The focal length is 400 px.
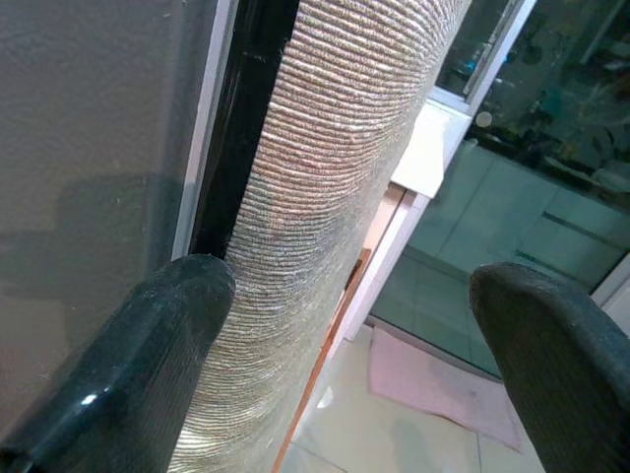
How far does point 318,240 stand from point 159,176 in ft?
0.164

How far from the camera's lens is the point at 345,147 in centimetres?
10.6

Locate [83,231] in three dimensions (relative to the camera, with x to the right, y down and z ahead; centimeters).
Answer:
(-6.8, -0.1, 11.8)

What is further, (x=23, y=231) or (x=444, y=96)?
(x=444, y=96)

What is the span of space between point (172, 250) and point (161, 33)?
0.060 meters

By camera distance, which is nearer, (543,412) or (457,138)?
(543,412)

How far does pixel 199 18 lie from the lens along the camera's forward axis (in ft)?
0.281

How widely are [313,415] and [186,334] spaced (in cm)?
107.1

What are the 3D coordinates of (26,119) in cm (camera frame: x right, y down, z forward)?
(-7.1, -2.9, 9.9)

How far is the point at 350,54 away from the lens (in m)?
0.091

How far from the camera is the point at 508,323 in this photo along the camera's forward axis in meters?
0.085

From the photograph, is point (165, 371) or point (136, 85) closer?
point (165, 371)

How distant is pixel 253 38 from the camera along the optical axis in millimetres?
85

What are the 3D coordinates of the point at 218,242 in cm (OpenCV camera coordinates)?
(-2.6, 0.2, 11.1)

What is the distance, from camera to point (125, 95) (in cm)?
9.7

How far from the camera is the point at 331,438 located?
1.019m

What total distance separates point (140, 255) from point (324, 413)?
1.038 m

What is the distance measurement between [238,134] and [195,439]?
0.119 meters

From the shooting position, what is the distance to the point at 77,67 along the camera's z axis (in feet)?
0.303

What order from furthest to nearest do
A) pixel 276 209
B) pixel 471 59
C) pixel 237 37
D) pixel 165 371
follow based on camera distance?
pixel 471 59
pixel 276 209
pixel 237 37
pixel 165 371

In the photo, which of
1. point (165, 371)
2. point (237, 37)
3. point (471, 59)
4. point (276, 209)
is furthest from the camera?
point (471, 59)

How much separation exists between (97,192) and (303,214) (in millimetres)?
58

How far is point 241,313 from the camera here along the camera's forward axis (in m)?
0.125
